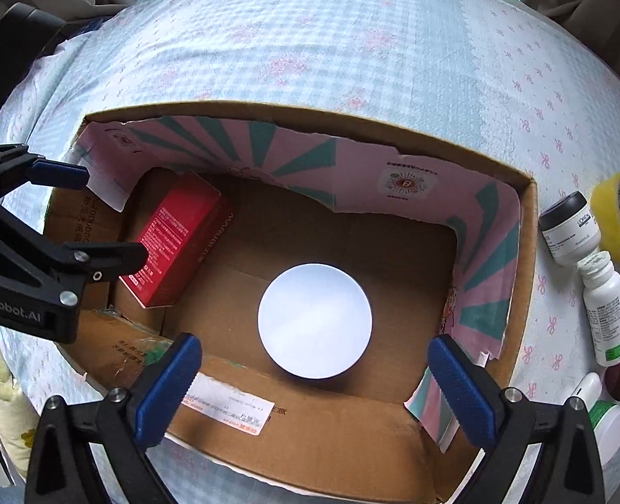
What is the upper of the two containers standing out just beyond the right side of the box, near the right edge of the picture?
It is a small white container with a black lid.
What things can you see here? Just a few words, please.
Cardboard box, red carton, white disc, bottles, patterned cloth, robot grippers
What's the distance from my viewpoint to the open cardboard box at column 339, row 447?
about 115 mm
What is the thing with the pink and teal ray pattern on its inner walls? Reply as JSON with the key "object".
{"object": "open cardboard box"}
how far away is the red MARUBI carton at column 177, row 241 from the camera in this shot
about 173 mm
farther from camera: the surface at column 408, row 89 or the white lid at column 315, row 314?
the surface at column 408, row 89
